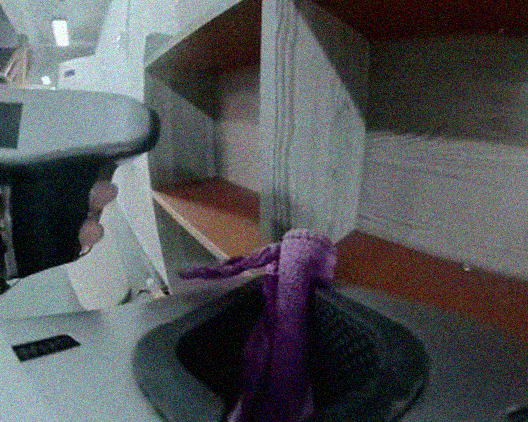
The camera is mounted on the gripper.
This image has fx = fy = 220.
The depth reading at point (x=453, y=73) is 12.6 cm.
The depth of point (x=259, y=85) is 29.2 cm.
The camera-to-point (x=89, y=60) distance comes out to 275.0 cm.
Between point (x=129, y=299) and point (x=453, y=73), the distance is 144.6 cm.
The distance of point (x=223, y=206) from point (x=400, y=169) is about 22.4 cm.
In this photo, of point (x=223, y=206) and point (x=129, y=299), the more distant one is point (x=129, y=299).
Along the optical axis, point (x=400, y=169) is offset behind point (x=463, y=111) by 6.2 cm.
